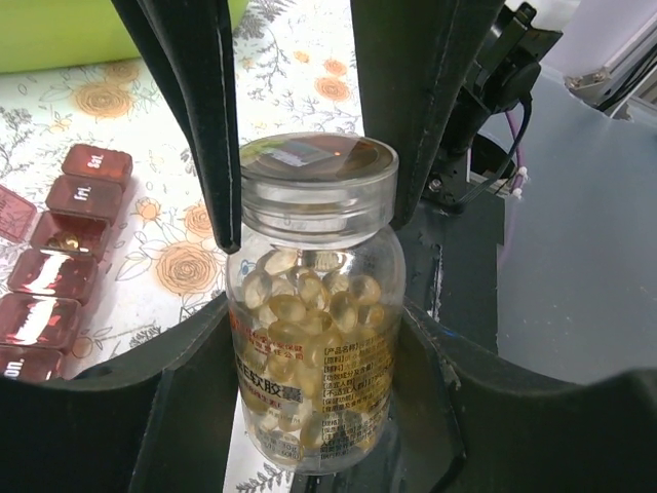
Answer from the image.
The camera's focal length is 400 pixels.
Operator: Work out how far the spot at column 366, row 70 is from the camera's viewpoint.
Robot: about 4.3 inches
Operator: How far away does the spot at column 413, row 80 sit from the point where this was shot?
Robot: about 3.5 inches
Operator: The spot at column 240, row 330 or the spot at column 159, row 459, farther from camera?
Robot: the spot at column 240, row 330
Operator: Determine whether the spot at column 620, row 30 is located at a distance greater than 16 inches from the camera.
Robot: yep
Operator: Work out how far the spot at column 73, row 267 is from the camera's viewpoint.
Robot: about 9.0 inches
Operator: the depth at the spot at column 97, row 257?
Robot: about 9.6 inches
